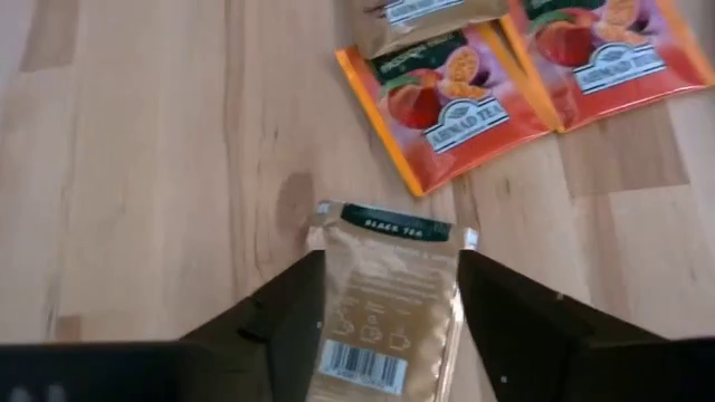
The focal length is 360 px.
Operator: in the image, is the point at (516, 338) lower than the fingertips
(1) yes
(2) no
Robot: (1) yes
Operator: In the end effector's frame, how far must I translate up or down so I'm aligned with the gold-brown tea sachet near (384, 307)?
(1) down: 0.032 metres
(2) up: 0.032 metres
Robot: (1) down: 0.032 metres
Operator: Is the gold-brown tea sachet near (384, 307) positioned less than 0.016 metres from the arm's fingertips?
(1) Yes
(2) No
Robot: (2) No
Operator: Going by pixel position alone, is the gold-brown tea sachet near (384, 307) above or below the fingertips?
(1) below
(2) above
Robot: (1) below
